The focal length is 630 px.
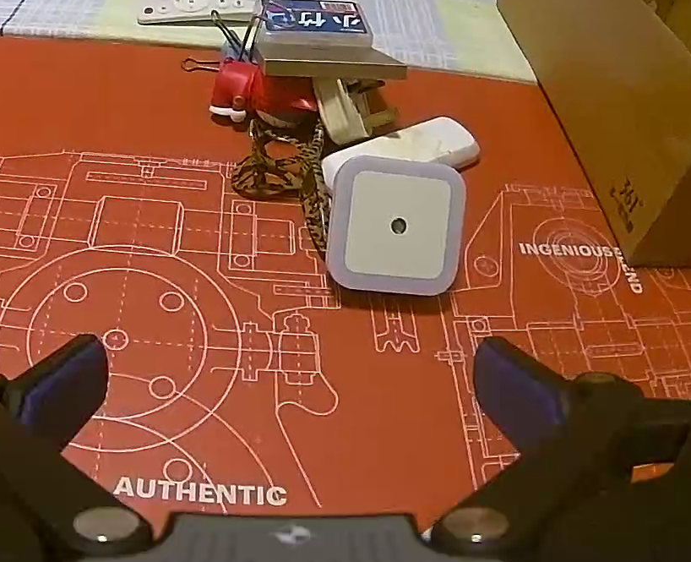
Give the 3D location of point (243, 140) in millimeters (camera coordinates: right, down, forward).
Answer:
(-63, -87, 381)

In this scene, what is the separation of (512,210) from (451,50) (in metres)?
0.184

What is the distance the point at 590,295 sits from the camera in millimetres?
350

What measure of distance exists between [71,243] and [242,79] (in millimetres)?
148

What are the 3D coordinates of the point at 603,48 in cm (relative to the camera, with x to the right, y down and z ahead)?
(18.0, -15.2, 38.5)

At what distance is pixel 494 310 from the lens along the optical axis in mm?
331

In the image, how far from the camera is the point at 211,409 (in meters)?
0.266

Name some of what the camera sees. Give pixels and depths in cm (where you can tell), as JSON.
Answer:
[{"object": "red toy", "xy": [255, 94], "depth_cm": 36.9}, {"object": "white remote", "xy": [196, 5], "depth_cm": 45.0}, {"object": "blue-labelled box", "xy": [316, 32], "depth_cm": 42.3}, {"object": "white square night light", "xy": [396, 231], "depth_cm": 30.3}, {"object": "braided cord", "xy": [280, 174]}, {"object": "white plug", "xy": [348, 106], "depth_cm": 36.3}]

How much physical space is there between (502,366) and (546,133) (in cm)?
36.4

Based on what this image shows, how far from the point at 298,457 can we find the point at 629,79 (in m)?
0.297

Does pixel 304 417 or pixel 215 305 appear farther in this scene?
pixel 215 305

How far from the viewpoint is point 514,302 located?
337 mm

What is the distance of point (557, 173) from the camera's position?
0.420 m

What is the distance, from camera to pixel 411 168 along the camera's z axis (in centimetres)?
30.2

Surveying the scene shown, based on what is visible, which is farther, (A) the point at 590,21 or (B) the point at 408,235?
(A) the point at 590,21

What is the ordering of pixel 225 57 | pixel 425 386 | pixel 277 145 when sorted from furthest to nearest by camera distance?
pixel 225 57 → pixel 277 145 → pixel 425 386

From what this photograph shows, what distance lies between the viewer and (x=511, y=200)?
1.282ft

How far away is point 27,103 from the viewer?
0.365 m
